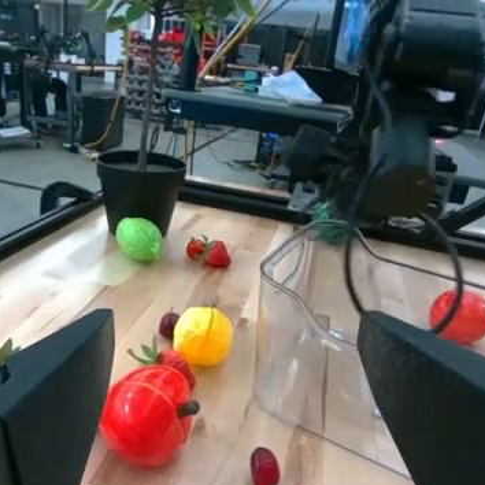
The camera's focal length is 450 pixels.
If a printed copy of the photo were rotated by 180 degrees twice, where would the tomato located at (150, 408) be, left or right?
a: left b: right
a
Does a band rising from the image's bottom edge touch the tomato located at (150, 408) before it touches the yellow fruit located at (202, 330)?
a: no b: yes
b
